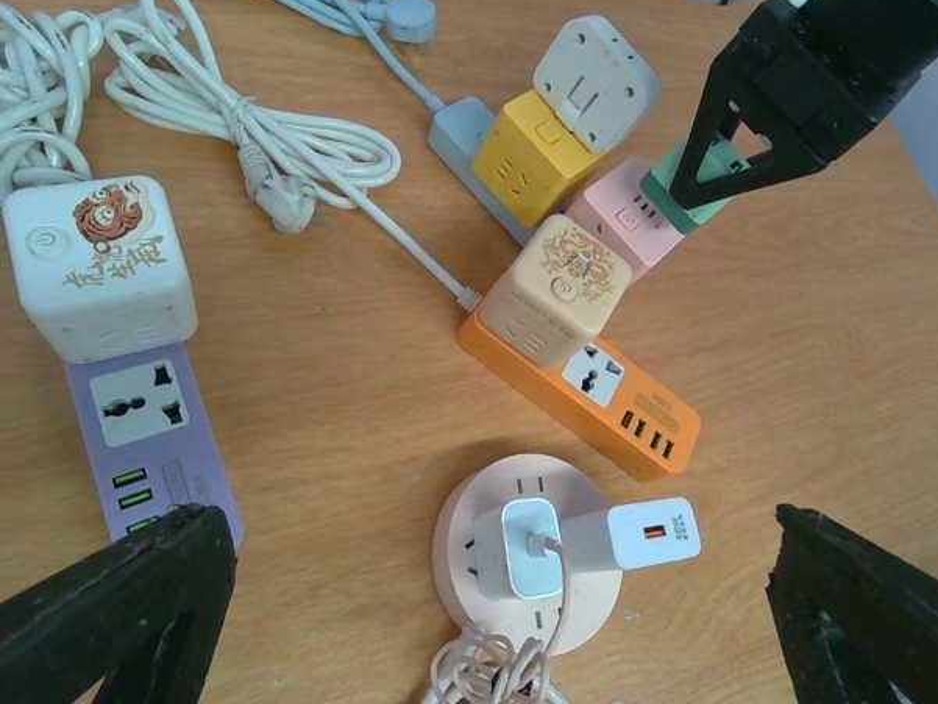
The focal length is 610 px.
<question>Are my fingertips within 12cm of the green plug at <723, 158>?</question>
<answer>No.</answer>
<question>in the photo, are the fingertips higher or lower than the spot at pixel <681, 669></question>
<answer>Higher.</answer>
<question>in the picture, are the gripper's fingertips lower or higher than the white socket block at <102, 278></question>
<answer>Lower.</answer>
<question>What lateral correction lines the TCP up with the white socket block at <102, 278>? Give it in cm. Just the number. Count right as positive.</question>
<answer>-15.3</answer>
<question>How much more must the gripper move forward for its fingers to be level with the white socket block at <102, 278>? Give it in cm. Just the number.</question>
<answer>14.2</answer>
